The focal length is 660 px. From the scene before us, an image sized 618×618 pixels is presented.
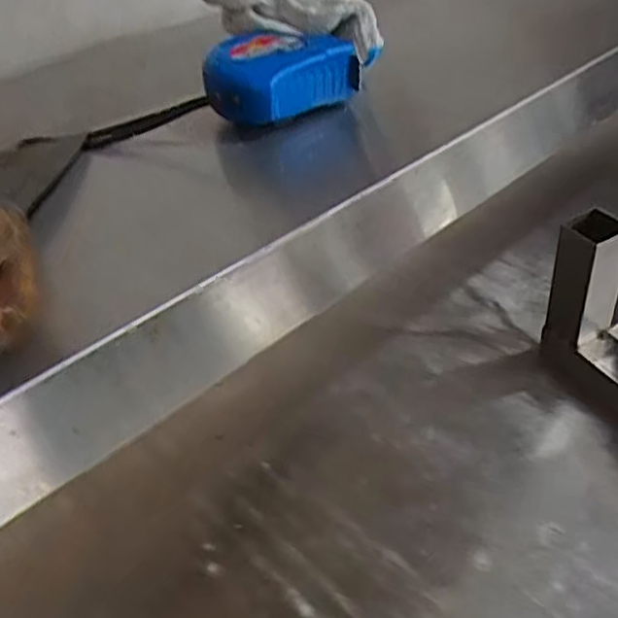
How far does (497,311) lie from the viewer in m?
0.66

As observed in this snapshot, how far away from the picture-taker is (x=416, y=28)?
0.68m

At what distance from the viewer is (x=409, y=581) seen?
1.473 ft

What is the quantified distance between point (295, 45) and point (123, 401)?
1.053ft

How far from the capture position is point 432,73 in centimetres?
77.2

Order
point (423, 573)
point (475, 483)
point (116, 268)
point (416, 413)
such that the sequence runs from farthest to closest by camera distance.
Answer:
point (416, 413) > point (475, 483) > point (423, 573) > point (116, 268)

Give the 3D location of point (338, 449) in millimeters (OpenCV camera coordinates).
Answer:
(24, 115, 535)

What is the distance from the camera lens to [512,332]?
63.5 cm

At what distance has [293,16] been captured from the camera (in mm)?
350

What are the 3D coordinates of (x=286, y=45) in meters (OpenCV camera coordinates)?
(-0.012, -0.134, 0.334)

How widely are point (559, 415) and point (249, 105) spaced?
0.39 m

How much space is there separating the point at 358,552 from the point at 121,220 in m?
0.28

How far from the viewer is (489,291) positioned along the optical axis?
0.68m

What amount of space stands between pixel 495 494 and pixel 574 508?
58 millimetres

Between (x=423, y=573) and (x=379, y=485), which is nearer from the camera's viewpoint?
(x=423, y=573)

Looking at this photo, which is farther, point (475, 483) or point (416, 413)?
point (416, 413)

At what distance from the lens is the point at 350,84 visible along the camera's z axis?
0.34 meters

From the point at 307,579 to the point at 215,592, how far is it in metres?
0.06

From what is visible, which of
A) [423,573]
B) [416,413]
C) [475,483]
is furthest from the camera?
[416,413]

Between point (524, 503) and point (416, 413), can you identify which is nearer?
point (524, 503)

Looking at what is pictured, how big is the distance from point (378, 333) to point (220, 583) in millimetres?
281

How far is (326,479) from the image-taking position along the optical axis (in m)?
0.52

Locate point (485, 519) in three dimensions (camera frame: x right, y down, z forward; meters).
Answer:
(0.130, 0.155, 0.483)
